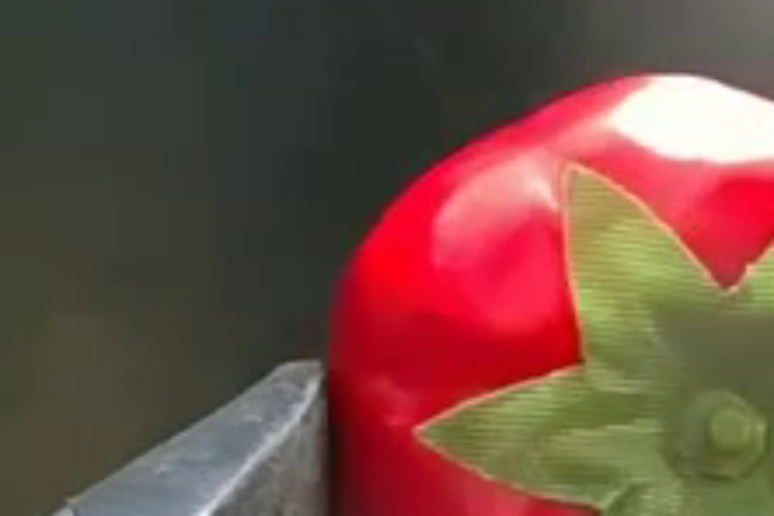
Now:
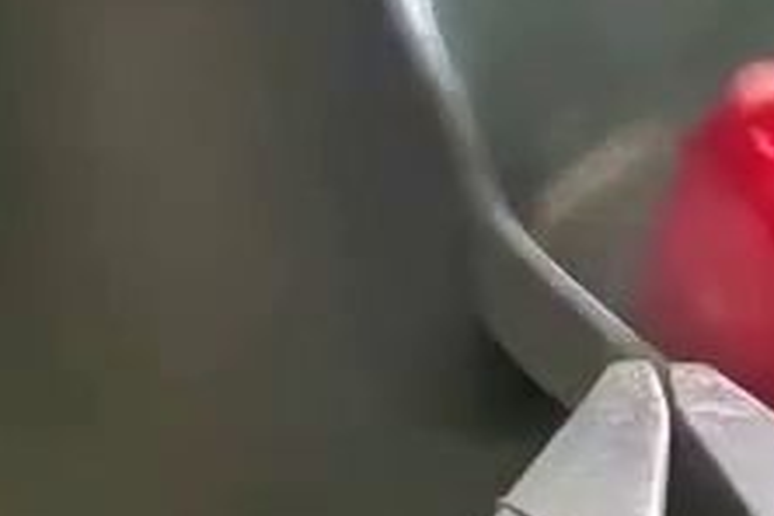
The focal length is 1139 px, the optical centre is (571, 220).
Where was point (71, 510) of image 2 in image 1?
out of view
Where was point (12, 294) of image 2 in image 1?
out of view
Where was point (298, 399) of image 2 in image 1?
out of view
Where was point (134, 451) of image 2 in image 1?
out of view
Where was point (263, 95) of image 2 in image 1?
out of view
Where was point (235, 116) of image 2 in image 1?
out of view
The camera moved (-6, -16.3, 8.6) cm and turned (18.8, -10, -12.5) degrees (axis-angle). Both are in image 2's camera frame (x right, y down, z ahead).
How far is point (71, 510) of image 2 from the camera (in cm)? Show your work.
Same point in image 1: out of view, so can't triangulate
Depth ≈ 17.9 cm
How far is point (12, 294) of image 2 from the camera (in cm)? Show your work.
Same point in image 1: out of view, so can't triangulate
Depth ≈ 20.3 cm
